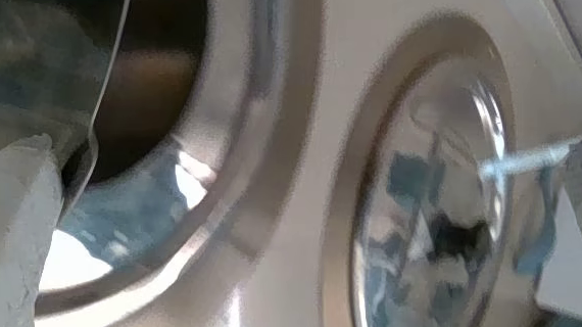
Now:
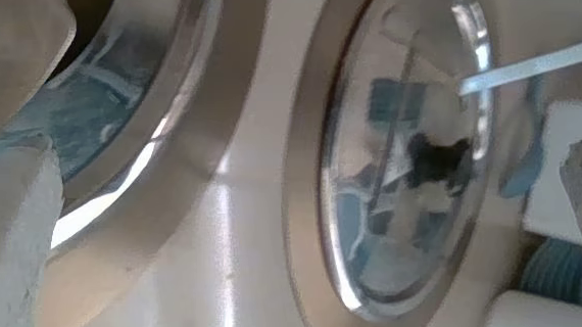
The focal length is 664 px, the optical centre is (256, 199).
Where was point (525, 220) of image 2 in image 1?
[537, 296]
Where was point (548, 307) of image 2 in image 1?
out of view
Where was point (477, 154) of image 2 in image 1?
[493, 233]
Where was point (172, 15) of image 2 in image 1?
[235, 112]
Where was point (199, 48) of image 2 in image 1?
[258, 139]
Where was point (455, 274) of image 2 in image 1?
out of view
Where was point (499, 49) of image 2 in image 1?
[514, 136]
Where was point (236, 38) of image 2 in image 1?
[288, 130]
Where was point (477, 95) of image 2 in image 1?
[493, 178]
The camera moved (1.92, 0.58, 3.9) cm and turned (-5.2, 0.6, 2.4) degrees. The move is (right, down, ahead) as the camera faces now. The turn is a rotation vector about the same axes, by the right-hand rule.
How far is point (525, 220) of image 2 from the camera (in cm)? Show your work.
Same point in image 1: (537, 296)
Lens distortion: small
Without the rotation = (537, 296) rotated by (5.2, -0.6, -2.4) degrees = (529, 223)
Disparity in x = 529 − 525 = 4 px, too small to triangulate
Depth ≈ 71.9 cm
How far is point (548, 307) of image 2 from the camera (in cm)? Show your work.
Same point in image 1: out of view, so can't triangulate
Depth ≈ 65.5 cm
